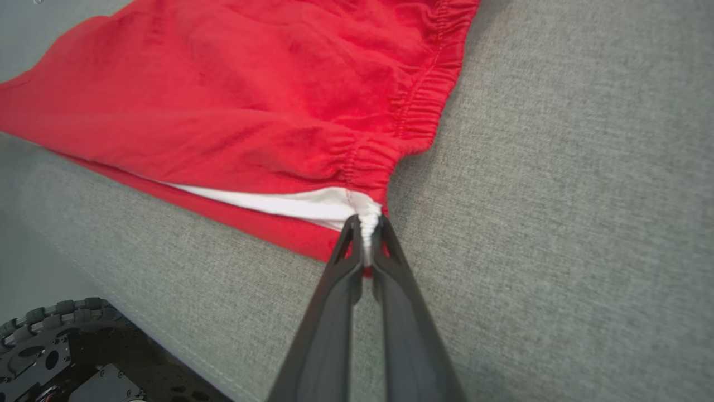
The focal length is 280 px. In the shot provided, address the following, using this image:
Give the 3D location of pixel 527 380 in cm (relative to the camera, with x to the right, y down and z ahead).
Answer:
(5.7, 6.0, 8.9)

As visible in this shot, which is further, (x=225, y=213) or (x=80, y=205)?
(x=80, y=205)

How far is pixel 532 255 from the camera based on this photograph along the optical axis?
0.10 metres

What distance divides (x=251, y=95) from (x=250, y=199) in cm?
5.4

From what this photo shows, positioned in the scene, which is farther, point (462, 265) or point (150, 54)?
point (150, 54)

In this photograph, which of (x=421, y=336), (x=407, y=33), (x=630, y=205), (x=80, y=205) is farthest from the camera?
(x=80, y=205)

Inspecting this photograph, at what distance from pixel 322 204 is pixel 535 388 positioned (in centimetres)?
10.0

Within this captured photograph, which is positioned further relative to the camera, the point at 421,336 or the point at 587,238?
the point at 587,238

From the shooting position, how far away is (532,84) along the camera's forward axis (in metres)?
0.12

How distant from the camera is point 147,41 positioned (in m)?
0.17

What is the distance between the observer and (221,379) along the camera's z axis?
0.387ft

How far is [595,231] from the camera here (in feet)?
0.31

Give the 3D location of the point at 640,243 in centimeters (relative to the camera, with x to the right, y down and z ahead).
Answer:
(9.7, 1.5, 9.0)

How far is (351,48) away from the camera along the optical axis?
5.14 inches

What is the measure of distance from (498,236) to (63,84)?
0.954 feet

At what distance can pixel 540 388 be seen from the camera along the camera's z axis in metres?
0.09

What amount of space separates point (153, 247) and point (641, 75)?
243 mm

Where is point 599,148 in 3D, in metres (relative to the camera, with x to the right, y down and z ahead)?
(0.093, -0.020, 0.102)

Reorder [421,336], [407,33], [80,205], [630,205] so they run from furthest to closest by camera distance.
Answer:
[80,205]
[407,33]
[630,205]
[421,336]

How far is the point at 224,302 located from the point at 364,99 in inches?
4.49

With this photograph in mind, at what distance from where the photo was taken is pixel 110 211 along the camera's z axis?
0.524 feet

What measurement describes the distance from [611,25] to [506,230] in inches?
4.36

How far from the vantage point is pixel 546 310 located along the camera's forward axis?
3.64 inches
